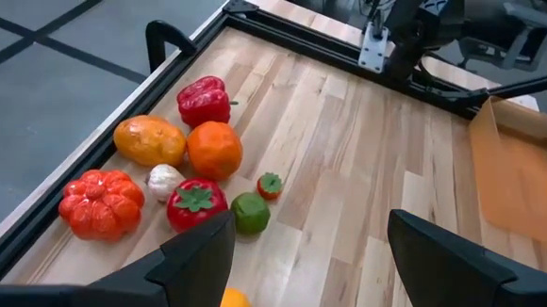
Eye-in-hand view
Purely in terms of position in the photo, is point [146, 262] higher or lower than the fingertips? lower
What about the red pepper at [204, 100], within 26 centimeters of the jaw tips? no
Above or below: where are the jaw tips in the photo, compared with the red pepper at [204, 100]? below
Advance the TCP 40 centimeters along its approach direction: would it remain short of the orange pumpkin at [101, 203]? no
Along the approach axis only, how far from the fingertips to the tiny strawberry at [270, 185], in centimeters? 27.8 centimeters
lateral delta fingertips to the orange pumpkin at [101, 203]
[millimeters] 202 millimeters to the left
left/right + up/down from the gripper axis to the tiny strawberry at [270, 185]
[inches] 1.3 inches to the left / 3.9 inches down
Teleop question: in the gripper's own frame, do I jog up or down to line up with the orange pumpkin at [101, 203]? down
